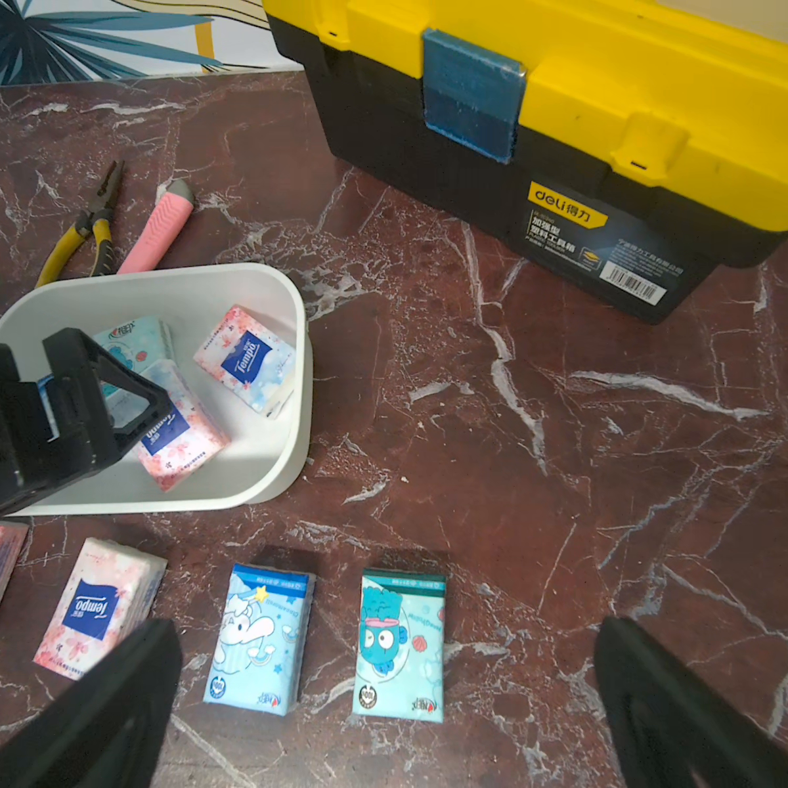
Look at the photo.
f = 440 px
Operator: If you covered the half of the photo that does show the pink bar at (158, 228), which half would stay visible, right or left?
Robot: right
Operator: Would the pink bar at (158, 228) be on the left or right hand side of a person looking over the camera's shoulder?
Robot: left
